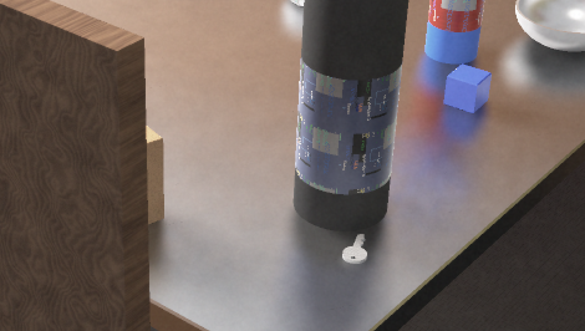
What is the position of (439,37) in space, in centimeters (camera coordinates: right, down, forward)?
(16.6, -14.4, 139.6)

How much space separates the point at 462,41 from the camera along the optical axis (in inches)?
54.83

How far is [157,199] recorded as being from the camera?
110.2 centimetres

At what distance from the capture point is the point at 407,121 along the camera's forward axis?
1291 millimetres

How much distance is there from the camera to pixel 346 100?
3.424ft

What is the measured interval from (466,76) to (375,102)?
28.3 centimetres

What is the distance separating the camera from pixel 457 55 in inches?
55.16

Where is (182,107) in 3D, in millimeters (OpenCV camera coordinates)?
(-117, -61, 1295)

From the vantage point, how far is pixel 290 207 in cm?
114.5

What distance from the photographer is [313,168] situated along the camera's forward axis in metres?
1.093

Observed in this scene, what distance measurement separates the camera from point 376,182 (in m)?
1.099

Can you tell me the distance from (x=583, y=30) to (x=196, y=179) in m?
0.565

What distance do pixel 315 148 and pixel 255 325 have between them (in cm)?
17.5
